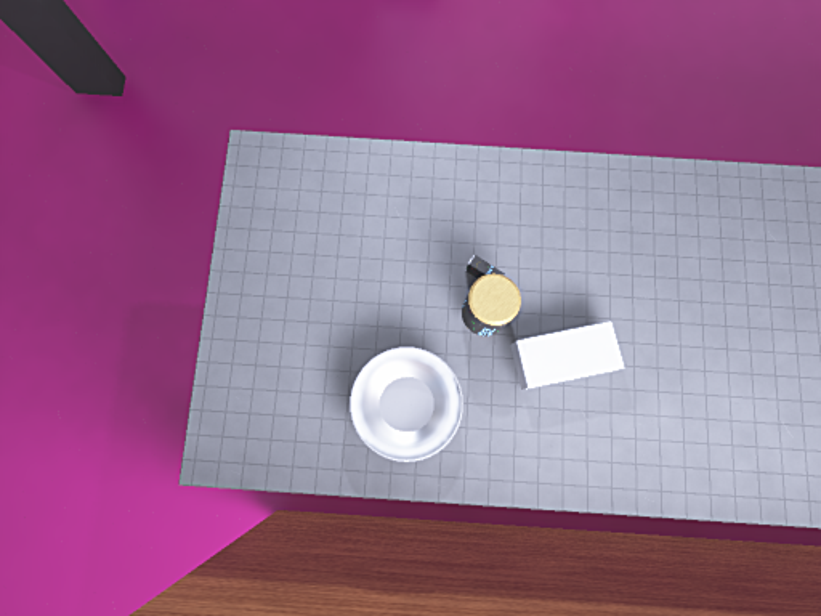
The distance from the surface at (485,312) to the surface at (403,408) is 20.2 cm.
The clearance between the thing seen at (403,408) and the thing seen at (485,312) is 7.1 cm.
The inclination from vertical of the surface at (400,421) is 89 deg.
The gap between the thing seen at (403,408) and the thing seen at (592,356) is 9.8 cm.
